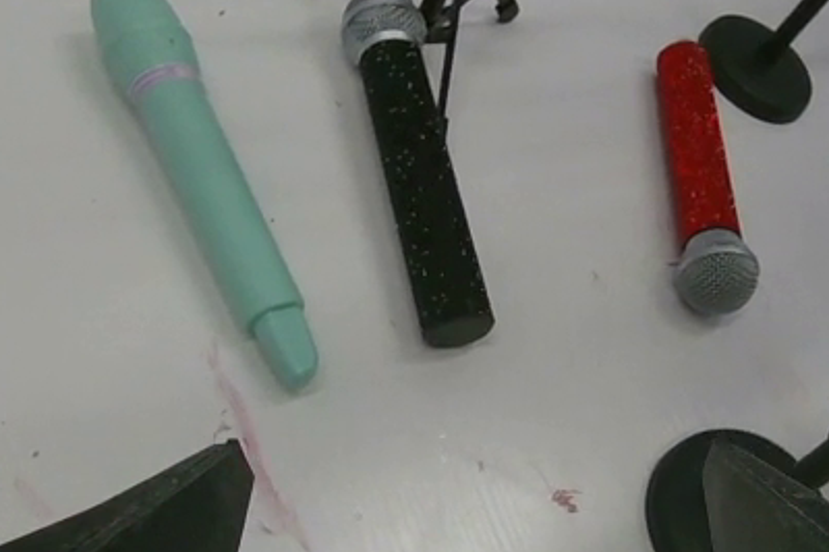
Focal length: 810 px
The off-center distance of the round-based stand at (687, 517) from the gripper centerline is 0.103 m right.
